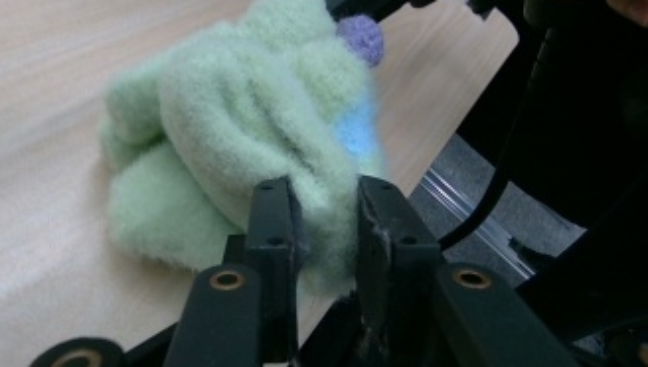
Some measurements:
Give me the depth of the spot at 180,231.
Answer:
4.2 inches
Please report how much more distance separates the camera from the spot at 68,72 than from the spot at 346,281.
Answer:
2.0 inches
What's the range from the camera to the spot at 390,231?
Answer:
3.1 inches
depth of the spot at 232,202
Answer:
3.9 inches
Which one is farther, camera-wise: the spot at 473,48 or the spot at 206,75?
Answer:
the spot at 473,48
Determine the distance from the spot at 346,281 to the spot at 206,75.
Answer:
2.2 inches
